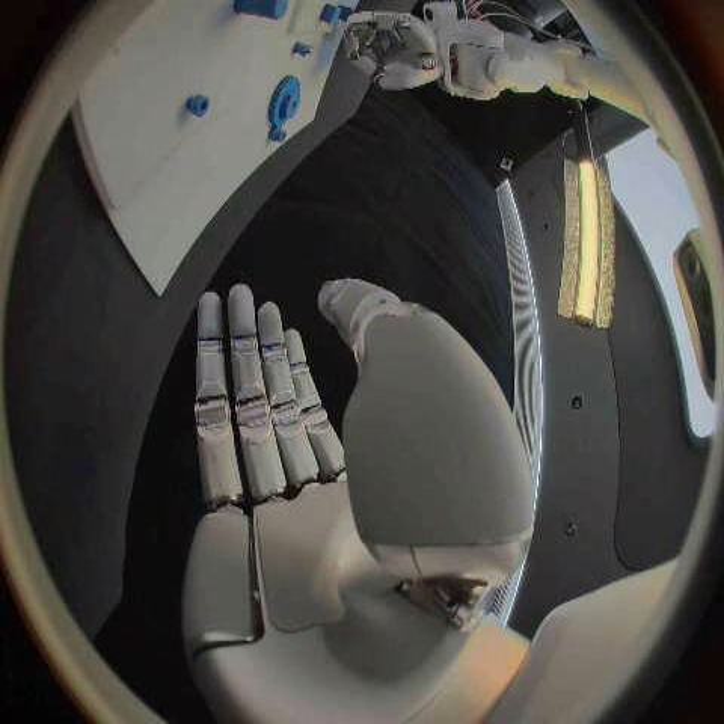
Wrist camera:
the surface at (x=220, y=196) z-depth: 0.194 metres
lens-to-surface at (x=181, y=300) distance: 0.222 metres
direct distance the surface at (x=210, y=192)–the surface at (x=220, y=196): 0.028 metres
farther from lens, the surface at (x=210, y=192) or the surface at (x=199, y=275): the surface at (x=199, y=275)
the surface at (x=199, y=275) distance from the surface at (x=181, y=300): 0.044 metres
